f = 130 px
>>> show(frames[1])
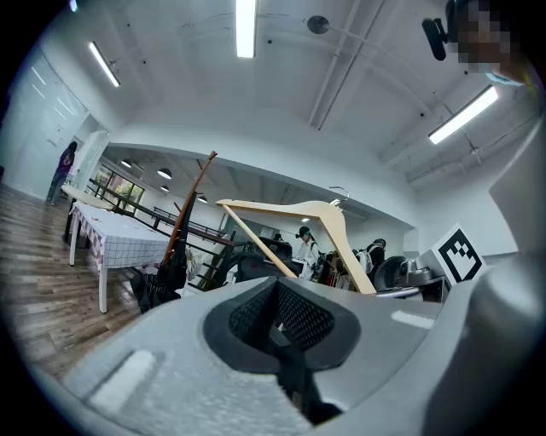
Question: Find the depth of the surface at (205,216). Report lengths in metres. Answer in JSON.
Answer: {"result_m": 6.37}

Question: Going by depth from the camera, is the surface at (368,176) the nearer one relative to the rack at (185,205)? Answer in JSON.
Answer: {"result": false}

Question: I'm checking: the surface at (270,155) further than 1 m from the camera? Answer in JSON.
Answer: {"result": true}

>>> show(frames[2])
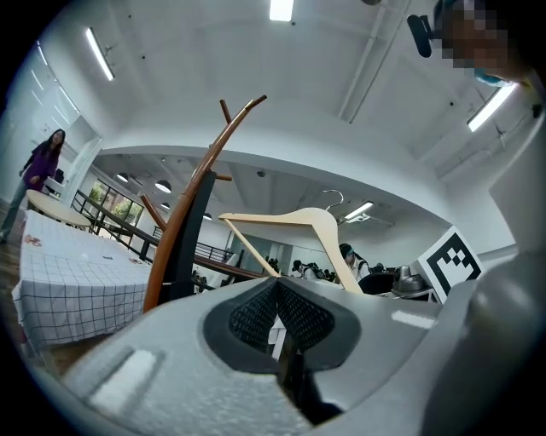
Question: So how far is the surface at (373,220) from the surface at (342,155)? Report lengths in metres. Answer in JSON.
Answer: {"result_m": 3.02}

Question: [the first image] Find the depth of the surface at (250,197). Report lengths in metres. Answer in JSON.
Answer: {"result_m": 6.07}

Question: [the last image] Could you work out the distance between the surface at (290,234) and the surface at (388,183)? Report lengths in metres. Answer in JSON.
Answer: {"result_m": 4.31}

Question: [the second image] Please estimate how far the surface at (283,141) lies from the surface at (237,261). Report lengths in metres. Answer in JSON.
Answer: {"result_m": 4.87}

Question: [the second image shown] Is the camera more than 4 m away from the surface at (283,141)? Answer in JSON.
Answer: {"result": false}

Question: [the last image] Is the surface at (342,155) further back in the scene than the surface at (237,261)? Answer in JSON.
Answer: {"result": false}

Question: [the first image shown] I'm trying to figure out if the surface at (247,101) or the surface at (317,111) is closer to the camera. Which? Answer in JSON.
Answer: {"result": "surface at (317,111)"}

